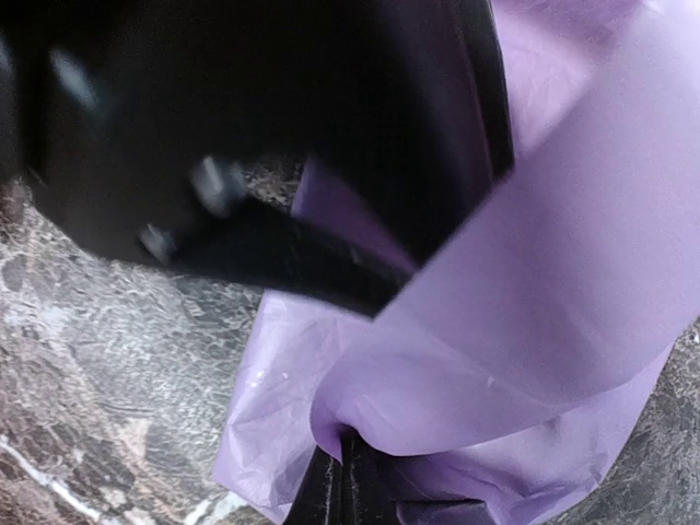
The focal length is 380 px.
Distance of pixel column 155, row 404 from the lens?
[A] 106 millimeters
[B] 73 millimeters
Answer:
A
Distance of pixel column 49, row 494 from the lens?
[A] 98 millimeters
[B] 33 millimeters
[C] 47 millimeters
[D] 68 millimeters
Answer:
A
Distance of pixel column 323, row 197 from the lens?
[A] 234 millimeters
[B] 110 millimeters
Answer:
B
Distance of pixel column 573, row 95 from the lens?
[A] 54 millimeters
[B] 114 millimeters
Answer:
B
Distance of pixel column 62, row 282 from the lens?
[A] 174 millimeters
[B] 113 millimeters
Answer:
B
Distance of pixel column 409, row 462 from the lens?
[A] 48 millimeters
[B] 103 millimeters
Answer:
B
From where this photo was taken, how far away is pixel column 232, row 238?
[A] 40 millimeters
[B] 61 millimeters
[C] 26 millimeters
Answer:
B
